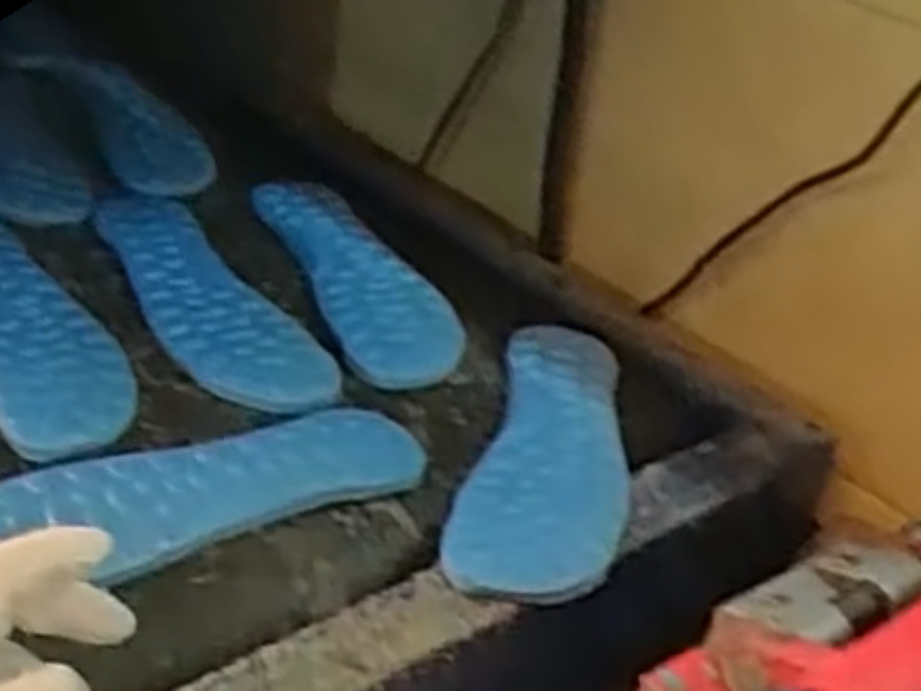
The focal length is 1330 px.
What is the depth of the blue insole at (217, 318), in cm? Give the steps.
Edges: (101, 202), (308, 410)
Physical size ≈ 18.2 cm
Size in the image = √((308 - 101)² + (410 - 202)²) = 293 px
Depth = focal length · physical size / size in the image = 1330 · 18.2 / 293 = 82.6 cm
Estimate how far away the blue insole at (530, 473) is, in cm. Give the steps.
Edges: (595, 337), (504, 598)
Physical size ≈ 15.0 cm
Size in the image = √((595 - 504)² + (598 - 337)²) = 276 px
Depth = focal length · physical size / size in the image = 1330 · 15.0 / 276 = 72.3 cm
